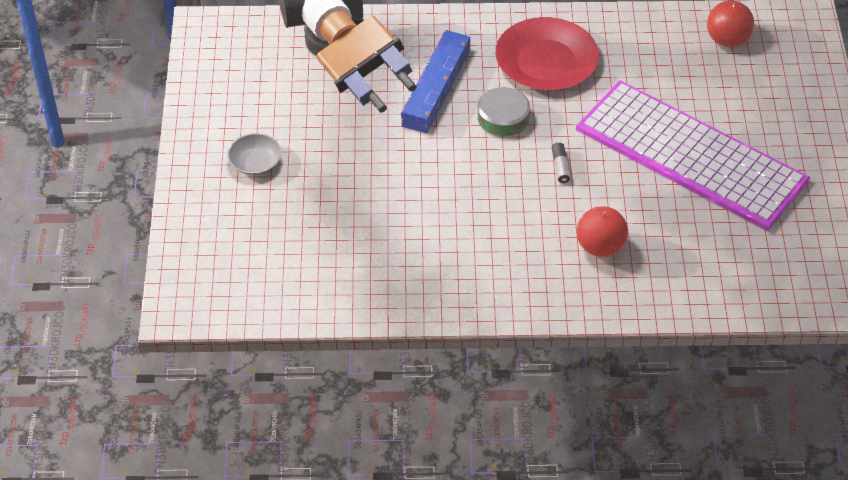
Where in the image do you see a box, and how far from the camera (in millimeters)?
(435, 81), 2886 millimeters

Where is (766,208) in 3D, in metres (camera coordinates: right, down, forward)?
(0.533, -0.049, 2.737)

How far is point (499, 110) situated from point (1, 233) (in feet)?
3.901

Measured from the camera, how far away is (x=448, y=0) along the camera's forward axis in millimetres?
3527

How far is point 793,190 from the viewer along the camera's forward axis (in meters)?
2.762

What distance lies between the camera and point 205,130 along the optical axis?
9.400 ft

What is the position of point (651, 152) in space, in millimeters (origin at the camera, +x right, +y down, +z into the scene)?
(363, -140, 2810)

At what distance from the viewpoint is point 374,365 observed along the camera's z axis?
10.844ft

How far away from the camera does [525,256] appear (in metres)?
2.697

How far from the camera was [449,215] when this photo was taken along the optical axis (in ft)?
9.020

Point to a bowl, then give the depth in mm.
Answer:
[254, 153], 2827 mm

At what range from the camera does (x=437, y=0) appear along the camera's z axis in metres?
3.527

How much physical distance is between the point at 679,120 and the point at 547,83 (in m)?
0.229

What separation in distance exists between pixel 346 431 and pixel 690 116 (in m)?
0.869

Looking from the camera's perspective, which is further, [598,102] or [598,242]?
[598,102]

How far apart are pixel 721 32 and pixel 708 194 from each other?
33.3 cm

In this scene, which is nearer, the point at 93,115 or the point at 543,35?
the point at 543,35

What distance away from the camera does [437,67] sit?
9.534ft

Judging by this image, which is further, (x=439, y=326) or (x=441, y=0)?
(x=441, y=0)
